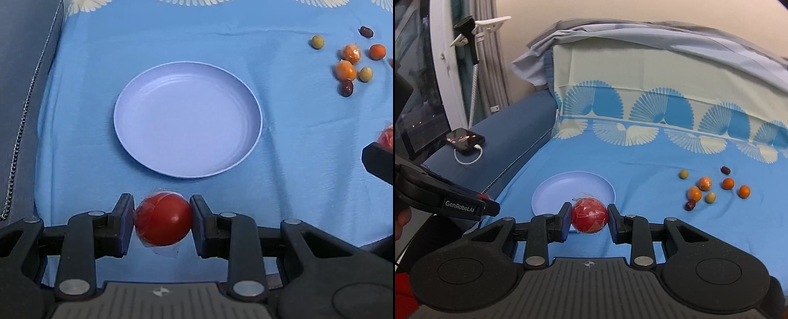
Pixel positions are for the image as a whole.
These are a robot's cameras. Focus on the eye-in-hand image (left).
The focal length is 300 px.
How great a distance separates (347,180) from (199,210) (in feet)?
1.046

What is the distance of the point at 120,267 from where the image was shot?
308 mm

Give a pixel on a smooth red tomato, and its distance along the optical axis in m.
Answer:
(163, 224), 0.130 m

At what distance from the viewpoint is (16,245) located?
2.83 inches

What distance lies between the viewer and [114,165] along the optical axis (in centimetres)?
36.7

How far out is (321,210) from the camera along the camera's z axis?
13.74 inches

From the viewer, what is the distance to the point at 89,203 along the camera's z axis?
339 mm

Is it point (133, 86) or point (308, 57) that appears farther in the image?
point (308, 57)

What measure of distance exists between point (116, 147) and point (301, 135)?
25.7 centimetres

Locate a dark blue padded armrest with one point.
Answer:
(16, 32)

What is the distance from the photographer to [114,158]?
37.2cm

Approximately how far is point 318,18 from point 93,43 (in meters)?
0.475

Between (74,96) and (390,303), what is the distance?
452 mm

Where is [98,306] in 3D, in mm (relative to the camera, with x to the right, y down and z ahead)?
(-20, 32, 55)

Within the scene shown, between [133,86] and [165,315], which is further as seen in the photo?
[133,86]

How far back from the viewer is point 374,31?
551mm

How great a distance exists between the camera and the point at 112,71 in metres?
0.455

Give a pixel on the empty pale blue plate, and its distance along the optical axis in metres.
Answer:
(188, 118), 0.409 metres

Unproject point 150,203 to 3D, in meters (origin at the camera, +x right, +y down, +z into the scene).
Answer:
(-0.021, 0.020, 0.135)

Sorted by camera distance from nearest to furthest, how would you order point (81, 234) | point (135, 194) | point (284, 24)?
point (81, 234), point (135, 194), point (284, 24)
